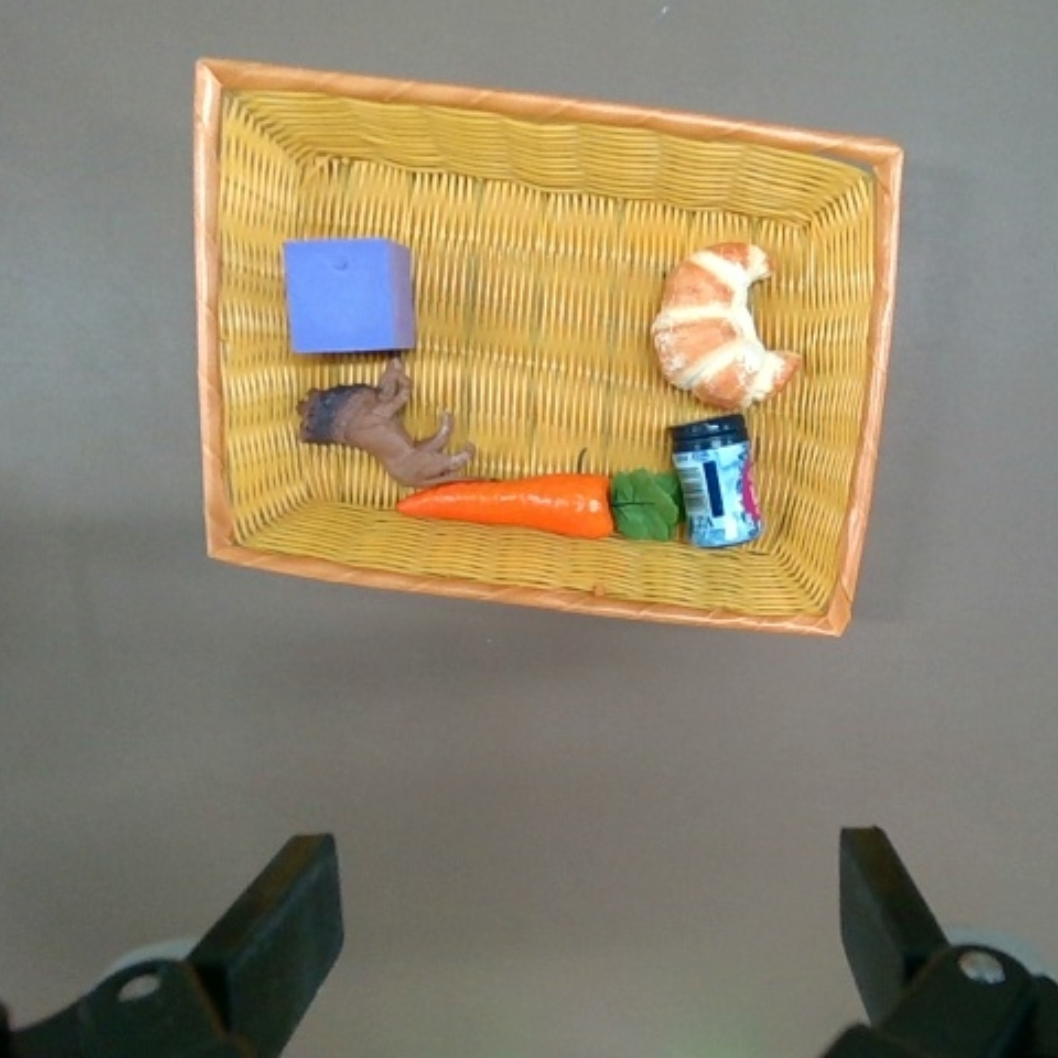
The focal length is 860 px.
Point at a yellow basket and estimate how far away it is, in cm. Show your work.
Pixel: (543, 210)
Edge pixels: (199, 313), (882, 389)
Apparent size = √((882 − 199)² + (389 − 313)²) = 687 px
True size ≈ 38.9 cm
Distance from the camera = focal length × true size ÷ apparent size = 860 × 38.9 ÷ 687 = 48.7 cm
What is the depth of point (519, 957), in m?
0.630
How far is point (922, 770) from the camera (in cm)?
59.8
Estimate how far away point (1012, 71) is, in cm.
51.2
